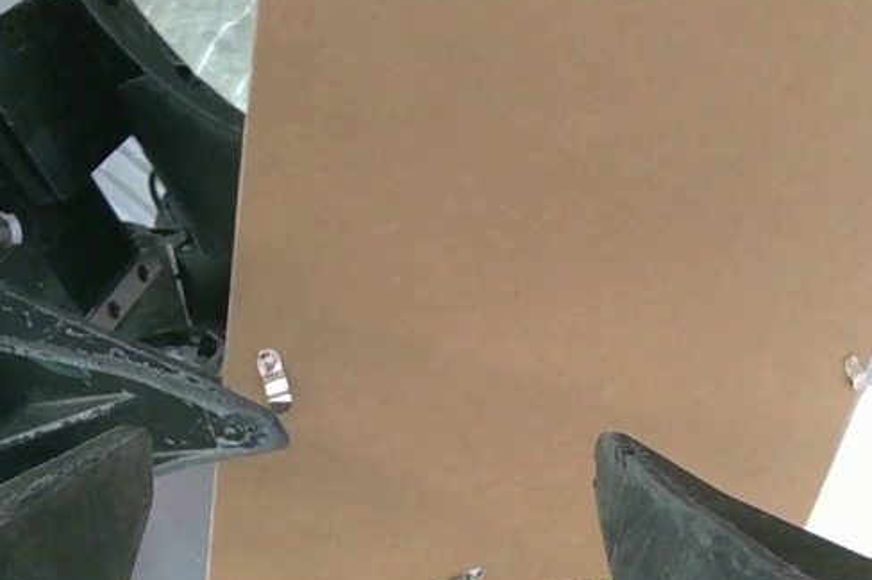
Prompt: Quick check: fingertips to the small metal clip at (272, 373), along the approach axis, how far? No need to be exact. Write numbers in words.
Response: sixty-four millimetres

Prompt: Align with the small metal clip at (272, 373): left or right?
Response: left

